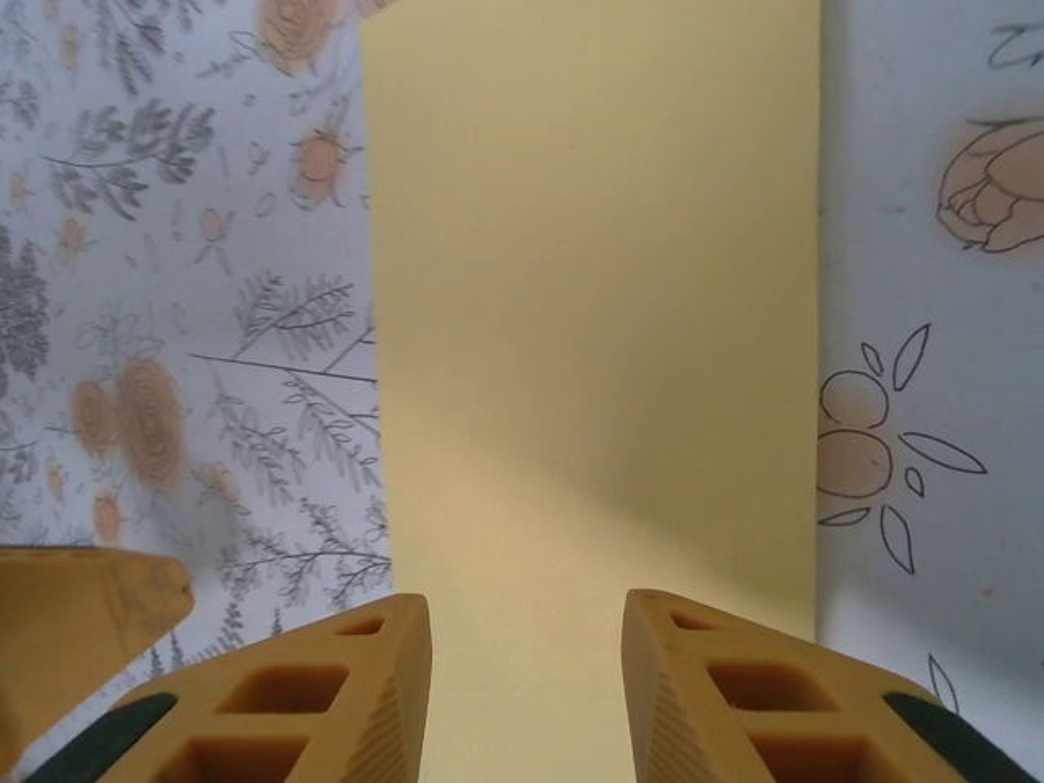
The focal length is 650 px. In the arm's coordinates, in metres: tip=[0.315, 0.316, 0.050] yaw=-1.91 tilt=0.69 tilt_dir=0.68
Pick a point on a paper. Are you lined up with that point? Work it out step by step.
Paper: pixel (592, 170)
Going straight down, the gripper lands at: (631, 553)
Error right in the image ≈ -0.008 m
Error up in the image ≈ 0.070 m
Image right, in the arm's axes = (cos(yaw), sin(yaw)) = (cos(-1.91), sin(-1.91)) = (-0.333, -0.943)
Image up, in the arm's axes = (-sin(yaw), cos(yaw)) = (0.943, -0.333)
Move = error right · image right + error up · image up = -0.008 · (-0.333, -0.943) + 0.070 · (0.943, -0.333) = (0.069, -0.016) m
New position = tip + move = (0.315, 0.316) + (0.069, -0.016) = (0.384, 0.300) m
Length of the move = √(0.069² + (-0.016)²) = 0.071 m
Lined up (within 0.02 m)? 0.071 ≥ 0.02, so no
